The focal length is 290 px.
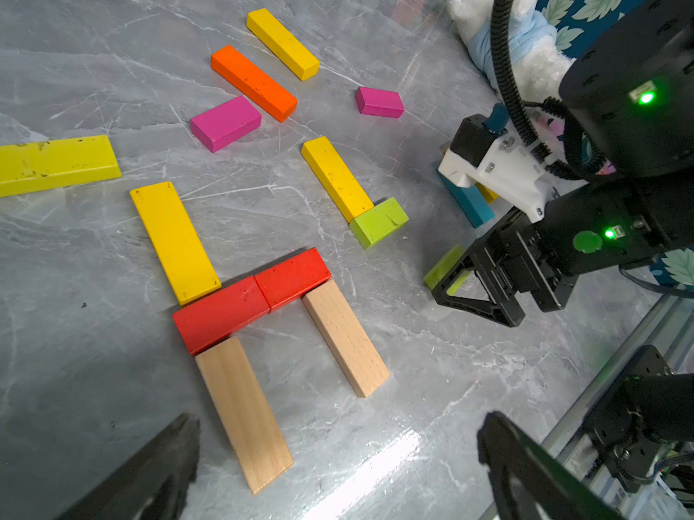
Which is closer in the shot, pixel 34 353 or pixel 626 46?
pixel 626 46

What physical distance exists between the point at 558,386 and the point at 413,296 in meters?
0.198

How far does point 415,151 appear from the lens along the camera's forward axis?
1.252 ft

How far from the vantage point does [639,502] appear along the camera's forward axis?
300 mm

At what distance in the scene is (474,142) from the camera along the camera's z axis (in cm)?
22.9

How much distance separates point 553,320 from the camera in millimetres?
361

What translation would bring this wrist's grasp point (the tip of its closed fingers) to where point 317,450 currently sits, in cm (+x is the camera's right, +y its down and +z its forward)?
(-2.2, 7.9, 11.7)

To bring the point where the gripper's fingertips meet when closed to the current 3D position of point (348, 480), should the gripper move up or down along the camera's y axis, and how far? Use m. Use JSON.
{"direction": "down", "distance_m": 0.101}

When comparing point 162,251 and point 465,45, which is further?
point 465,45

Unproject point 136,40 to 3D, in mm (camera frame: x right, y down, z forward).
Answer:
(-205, -201, 285)

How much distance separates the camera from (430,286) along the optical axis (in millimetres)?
303

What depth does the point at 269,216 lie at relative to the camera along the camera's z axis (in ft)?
0.880

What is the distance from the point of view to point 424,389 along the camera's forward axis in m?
0.262

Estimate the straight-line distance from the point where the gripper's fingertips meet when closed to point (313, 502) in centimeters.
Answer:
15.0

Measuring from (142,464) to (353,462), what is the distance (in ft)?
0.629

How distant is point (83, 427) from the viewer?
171mm

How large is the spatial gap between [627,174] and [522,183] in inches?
2.45

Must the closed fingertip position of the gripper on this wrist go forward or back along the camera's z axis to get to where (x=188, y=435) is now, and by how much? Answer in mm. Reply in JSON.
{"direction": "back", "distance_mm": 17}

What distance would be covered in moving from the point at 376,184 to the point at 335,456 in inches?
9.89

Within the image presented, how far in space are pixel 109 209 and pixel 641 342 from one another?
64.2 cm

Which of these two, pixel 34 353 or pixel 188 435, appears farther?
pixel 34 353

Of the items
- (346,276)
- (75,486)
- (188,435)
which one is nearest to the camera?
(188,435)

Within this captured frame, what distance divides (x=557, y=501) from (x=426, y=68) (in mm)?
538

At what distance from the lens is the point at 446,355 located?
283mm

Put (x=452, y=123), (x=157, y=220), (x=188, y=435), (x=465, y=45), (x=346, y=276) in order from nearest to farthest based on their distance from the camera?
(x=188, y=435) < (x=157, y=220) < (x=346, y=276) < (x=452, y=123) < (x=465, y=45)

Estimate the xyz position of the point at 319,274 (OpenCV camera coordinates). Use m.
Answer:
(-0.024, 0.012, 0.250)

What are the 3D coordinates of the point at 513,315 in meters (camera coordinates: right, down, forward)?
(0.126, 0.040, 0.219)
